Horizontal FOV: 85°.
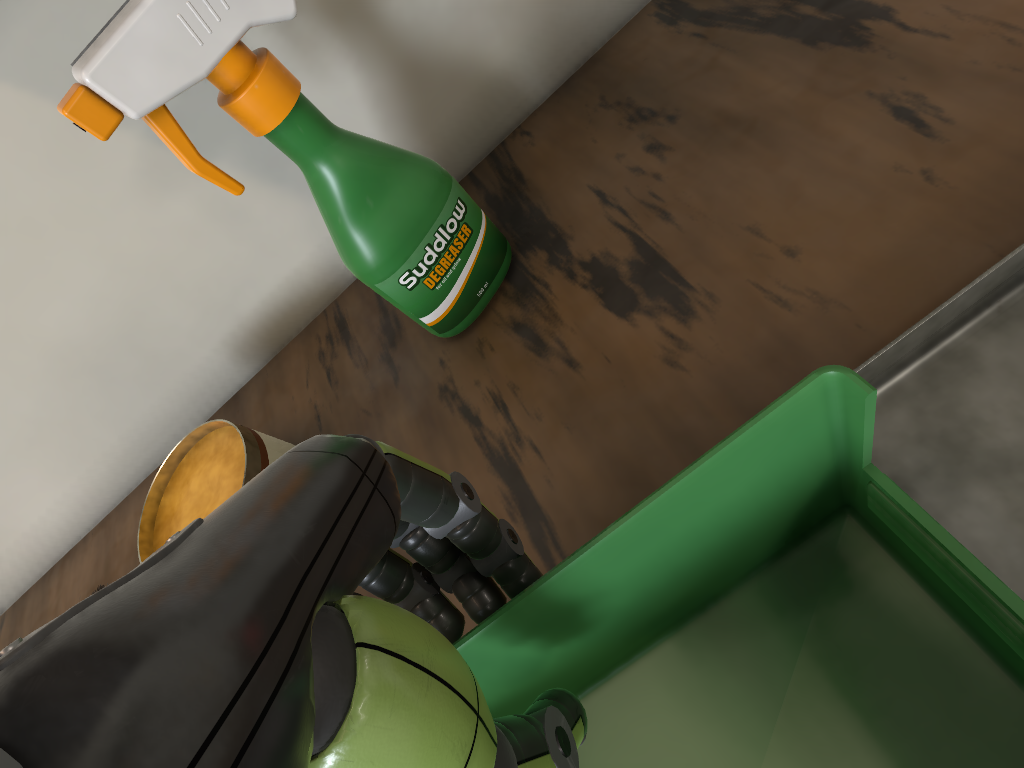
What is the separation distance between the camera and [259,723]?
69mm

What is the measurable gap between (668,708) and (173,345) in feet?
1.383

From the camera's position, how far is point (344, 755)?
0.084 metres

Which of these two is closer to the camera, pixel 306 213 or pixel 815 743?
pixel 815 743

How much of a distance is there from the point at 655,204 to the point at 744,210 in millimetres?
53

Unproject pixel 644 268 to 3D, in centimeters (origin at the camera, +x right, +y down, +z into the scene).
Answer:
(7.6, -6.6, 31.8)

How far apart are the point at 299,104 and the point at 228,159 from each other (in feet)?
0.463

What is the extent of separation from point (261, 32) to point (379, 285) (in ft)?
0.541

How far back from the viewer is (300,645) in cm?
8.1

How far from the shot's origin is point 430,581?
0.199m

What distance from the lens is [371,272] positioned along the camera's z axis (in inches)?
12.20

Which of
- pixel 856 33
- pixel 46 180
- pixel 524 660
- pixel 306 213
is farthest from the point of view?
pixel 306 213

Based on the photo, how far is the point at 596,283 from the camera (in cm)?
33.1

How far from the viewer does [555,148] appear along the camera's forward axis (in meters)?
0.397

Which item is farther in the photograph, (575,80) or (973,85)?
(575,80)

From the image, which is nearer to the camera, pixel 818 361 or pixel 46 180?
pixel 818 361

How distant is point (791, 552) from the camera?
22.3 centimetres

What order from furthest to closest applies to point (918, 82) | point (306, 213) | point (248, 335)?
point (248, 335) → point (306, 213) → point (918, 82)

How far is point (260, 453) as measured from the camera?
342mm

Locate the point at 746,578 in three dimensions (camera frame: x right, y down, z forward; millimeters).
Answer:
(96, 80, 227)

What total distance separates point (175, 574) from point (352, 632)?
28 millimetres

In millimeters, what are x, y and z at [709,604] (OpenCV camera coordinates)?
(82, 91, 230)

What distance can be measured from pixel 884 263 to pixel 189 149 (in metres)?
0.311
